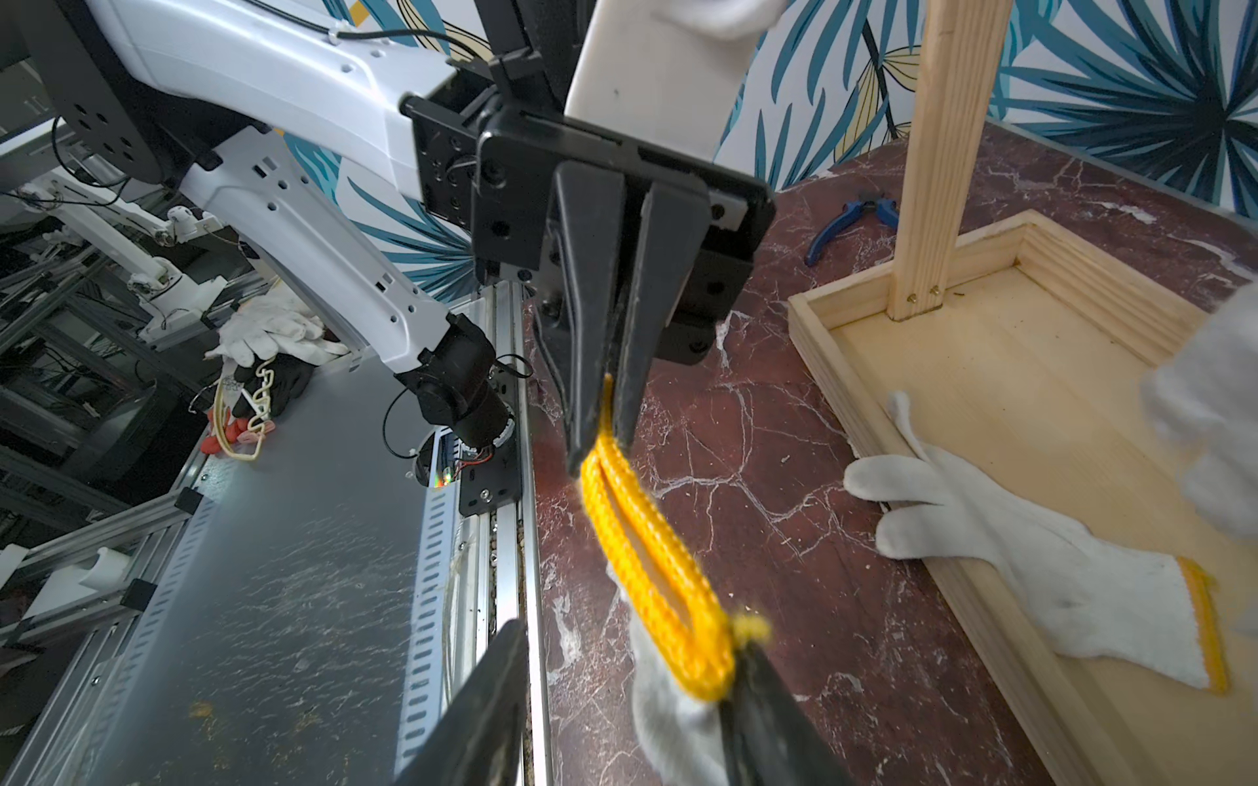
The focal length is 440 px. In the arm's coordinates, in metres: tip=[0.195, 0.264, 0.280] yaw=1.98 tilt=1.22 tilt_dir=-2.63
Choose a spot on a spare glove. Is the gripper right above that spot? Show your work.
Spare glove: at (1036, 551)
Where the gripper would land: (729, 763)
Offset right in the picture ≈ 0.218 m
Offset up in the picture ≈ 0.098 m
Picture right, in the arm's axes = (cos(yaw), sin(yaw)) = (cos(1.98), sin(1.98)) = (-0.398, 0.917)
Picture up, in the arm's axes = (-sin(yaw), cos(yaw)) = (-0.917, -0.398)
Move = offset right × picture right + offset up × picture up = 0.218 × (-0.398, 0.917) + 0.098 × (-0.917, -0.398) = (-0.177, 0.161) m
New position = tip + move = (0.195, 0.264) + (-0.177, 0.161) = (0.018, 0.425) m
Length of the move = √((-0.177)² + 0.161²) = 0.239 m
Lined up (within 0.02 m)? 0.239 ≥ 0.02, so no
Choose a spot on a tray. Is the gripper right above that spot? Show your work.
Tray: at (987, 382)
Where the gripper would land: (729, 763)
Offset right in the picture ≈ 0.259 m
Offset up in the picture ≈ 0.236 m
Picture right, in the arm's axes = (cos(yaw), sin(yaw)) = (cos(1.98), sin(1.98)) = (-0.398, 0.917)
Picture up, in the arm's axes = (-sin(yaw), cos(yaw)) = (-0.917, -0.398)
Move = offset right × picture right + offset up × picture up = 0.259 × (-0.398, 0.917) + 0.236 × (-0.917, -0.398) = (-0.319, 0.144) m
New position = tip + move = (0.195, 0.264) + (-0.319, 0.144) = (-0.124, 0.408) m
Length of the move = √((-0.319)² + 0.144²) = 0.350 m
Lined up (within 0.02 m)? 0.350 ≥ 0.02, so no
